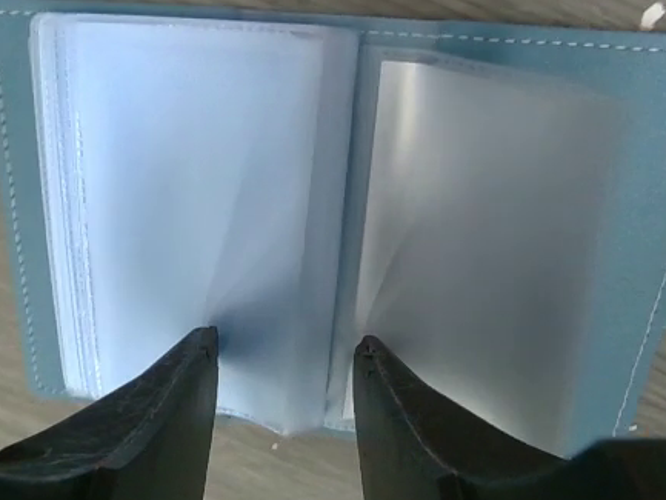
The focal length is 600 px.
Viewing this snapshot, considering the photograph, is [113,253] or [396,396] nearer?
[396,396]

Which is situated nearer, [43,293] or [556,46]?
[556,46]

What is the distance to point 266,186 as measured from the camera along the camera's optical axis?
132mm

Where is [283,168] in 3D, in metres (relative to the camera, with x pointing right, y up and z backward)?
(-0.011, 0.017, -0.130)

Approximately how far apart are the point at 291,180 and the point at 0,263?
0.280ft

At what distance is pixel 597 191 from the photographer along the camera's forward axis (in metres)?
0.130

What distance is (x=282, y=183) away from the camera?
131 millimetres

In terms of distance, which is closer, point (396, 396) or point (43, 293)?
point (396, 396)

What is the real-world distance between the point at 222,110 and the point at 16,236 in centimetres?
6.8

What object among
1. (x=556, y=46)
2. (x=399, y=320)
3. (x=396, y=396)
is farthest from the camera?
(x=399, y=320)

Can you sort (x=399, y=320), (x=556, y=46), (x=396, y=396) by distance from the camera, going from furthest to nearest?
(x=399, y=320) → (x=556, y=46) → (x=396, y=396)

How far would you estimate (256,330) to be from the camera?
0.145 metres

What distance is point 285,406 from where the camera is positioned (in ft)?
0.502

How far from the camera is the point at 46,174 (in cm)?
14.0

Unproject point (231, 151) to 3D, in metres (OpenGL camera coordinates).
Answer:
(-0.022, 0.021, -0.130)

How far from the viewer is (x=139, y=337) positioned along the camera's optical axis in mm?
150

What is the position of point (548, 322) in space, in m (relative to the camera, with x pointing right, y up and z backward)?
(0.049, -0.017, -0.140)

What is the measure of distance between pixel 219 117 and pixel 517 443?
86 mm

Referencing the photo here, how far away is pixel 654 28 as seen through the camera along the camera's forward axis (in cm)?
12.6

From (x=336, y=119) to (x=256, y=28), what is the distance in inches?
0.95

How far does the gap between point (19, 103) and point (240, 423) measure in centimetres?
9.9

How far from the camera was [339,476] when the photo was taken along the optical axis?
0.546 ft

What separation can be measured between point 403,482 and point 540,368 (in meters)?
0.074
